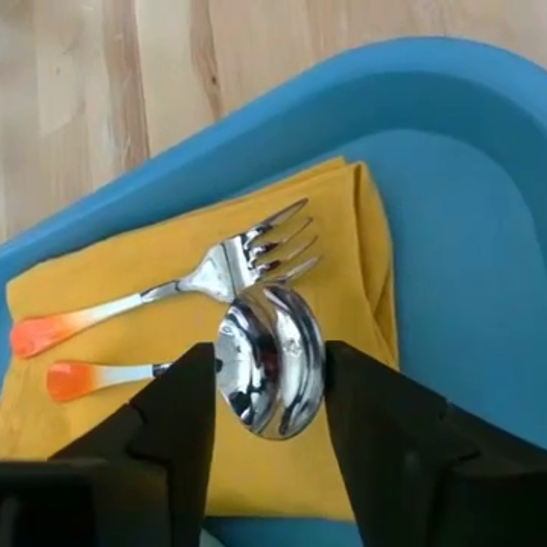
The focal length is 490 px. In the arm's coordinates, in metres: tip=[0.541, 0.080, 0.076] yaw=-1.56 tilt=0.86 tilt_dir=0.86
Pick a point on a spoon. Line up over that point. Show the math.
Spoon: pixel (269, 347)
Spot straight below the gripper: (267, 360)
Offset right in the image ≈ 0.001 m
Offset up in the image ≈ 0.003 m
Image right, in the arm's axes = (cos(yaw), sin(yaw)) = (cos(-1.56), sin(-1.56)) = (0.011, -1.000)
Image up, in the arm's axes = (-sin(yaw), cos(yaw)) = (1.000, 0.011)
Move = offset right * image right + offset up * image up = 0.001 * (0.011, -1.000) + 0.003 * (1.000, 0.011) = (0.003, -0.001) m
Goal = tip + move = (0.541, 0.080) + (0.003, -0.001) = (0.544, 0.079) m
Distance to move = sqrt(0.003^2 + (-0.001)^2) = 0.003 m
Lined up already (within 0.02 m)? 0.003 < 0.02, so yes
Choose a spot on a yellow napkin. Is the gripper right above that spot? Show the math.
Yellow napkin: pixel (275, 479)
Spot straight below the gripper: (267, 360)
Offset right in the image ≈ -0.038 m
Offset up in the image ≈ -0.041 m
Image right, in the arm's axes = (cos(yaw), sin(yaw)) = (cos(-1.56), sin(-1.56)) = (0.011, -1.000)
Image up, in the arm's axes = (-sin(yaw), cos(yaw)) = (1.000, 0.011)
Move = offset right * image right + offset up * image up = -0.038 * (0.011, -1.000) + (-0.041) * (1.000, 0.011) = (-0.041, 0.038) m
Goal = tip + move = (0.541, 0.080) + (-0.041, 0.038) = (0.500, 0.118) m
Distance to move = sqrt((-0.041)^2 + 0.038^2) = 0.056 m
Lined up (within 0.02 m)? 0.056 >= 0.02, so no
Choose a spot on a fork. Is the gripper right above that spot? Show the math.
Fork: pixel (239, 263)
Spot straight below the gripper: (267, 360)
Offset right in the image ≈ -0.049 m
Offset up in the image ≈ 0.036 m
Image right, in the arm's axes = (cos(yaw), sin(yaw)) = (cos(-1.56), sin(-1.56)) = (0.011, -1.000)
Image up, in the arm's axes = (-sin(yaw), cos(yaw)) = (1.000, 0.011)
Move = offset right * image right + offset up * image up = -0.049 * (0.011, -1.000) + 0.036 * (1.000, 0.011) = (0.035, 0.049) m
Goal = tip + move = (0.541, 0.080) + (0.035, 0.049) = (0.576, 0.129) m
Distance to move = sqrt(0.035^2 + 0.049^2) = 0.060 m
Lined up (within 0.02 m)? 0.060 >= 0.02, so no
